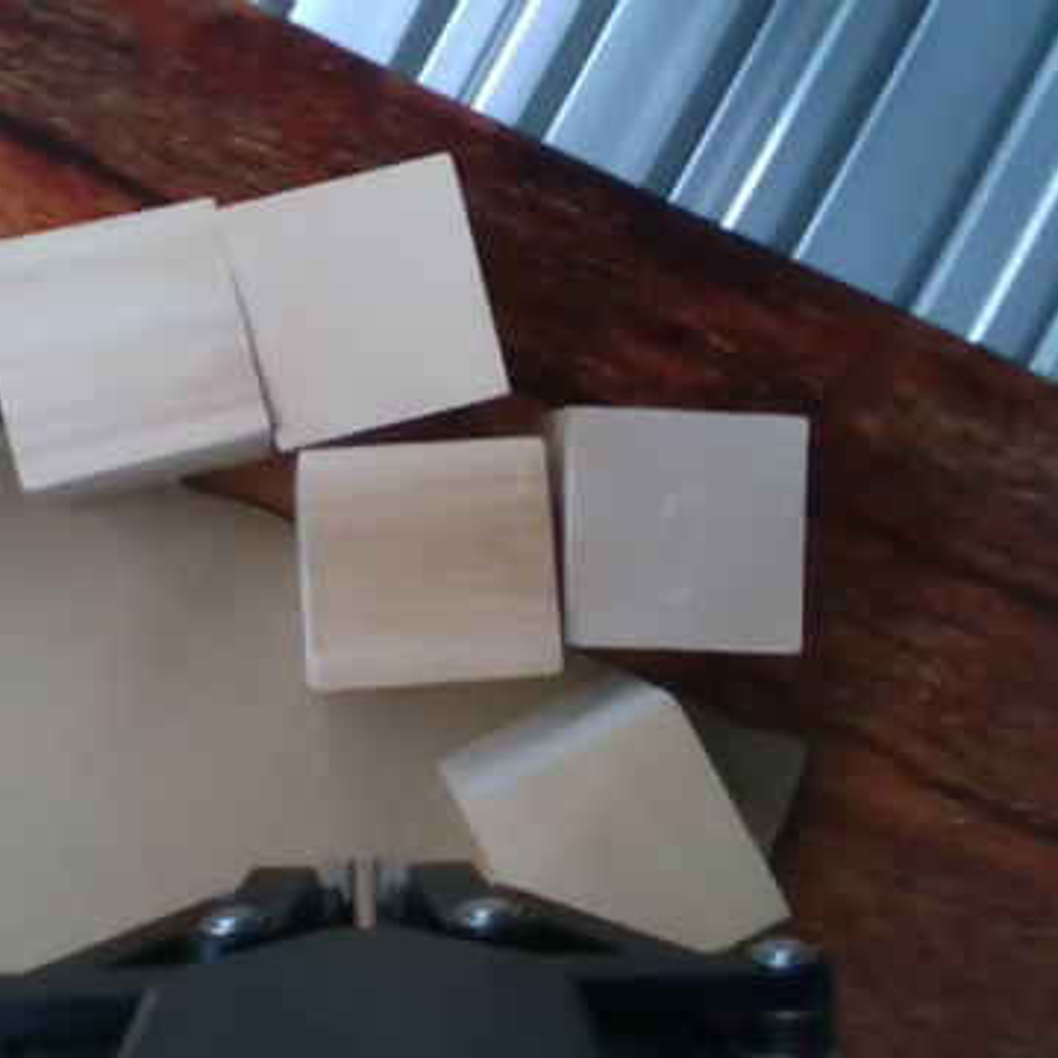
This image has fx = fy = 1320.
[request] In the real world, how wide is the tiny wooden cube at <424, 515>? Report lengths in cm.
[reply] 6.1 cm
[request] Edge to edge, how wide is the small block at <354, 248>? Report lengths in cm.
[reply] 5.7 cm
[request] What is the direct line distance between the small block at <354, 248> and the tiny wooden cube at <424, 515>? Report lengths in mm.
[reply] 67 mm
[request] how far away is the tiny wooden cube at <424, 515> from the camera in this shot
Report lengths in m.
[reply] 0.320 m
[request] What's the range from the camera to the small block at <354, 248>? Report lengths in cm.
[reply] 32.0 cm
